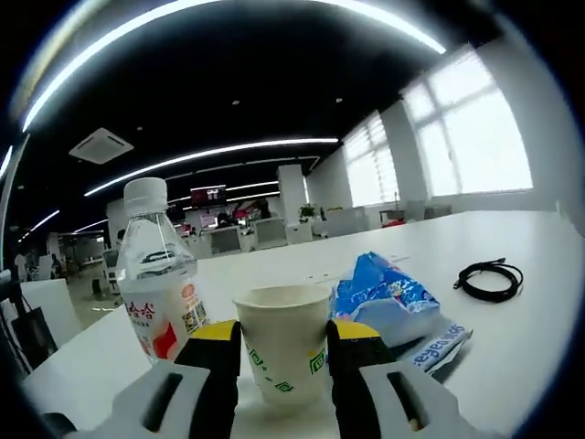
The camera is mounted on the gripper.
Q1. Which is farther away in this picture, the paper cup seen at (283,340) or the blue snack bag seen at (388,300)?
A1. blue snack bag

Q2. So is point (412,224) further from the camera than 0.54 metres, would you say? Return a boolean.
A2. true

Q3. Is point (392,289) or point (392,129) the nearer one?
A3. point (392,289)

